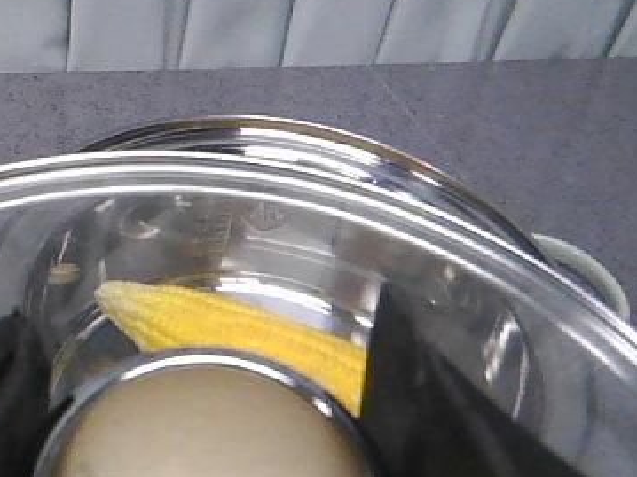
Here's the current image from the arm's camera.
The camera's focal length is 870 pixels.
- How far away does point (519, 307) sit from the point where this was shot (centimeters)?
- 20.4 cm.
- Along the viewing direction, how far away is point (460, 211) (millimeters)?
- 402 mm.
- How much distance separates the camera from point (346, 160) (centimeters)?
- 42.3 cm.
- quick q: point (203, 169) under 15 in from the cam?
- Yes.
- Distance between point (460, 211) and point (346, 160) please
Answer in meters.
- 0.060 m.
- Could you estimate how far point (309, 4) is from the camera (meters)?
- 0.735 m.
